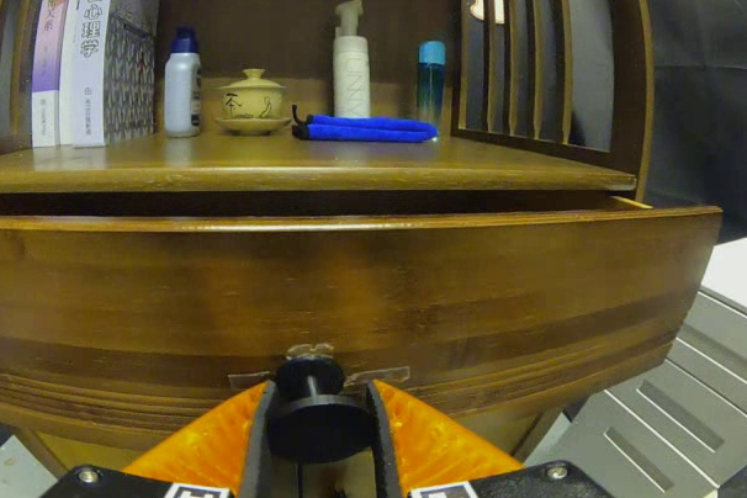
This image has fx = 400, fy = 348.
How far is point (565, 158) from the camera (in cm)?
32.0
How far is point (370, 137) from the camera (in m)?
0.383
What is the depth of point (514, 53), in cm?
38.6
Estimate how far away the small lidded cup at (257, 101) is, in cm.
42.5
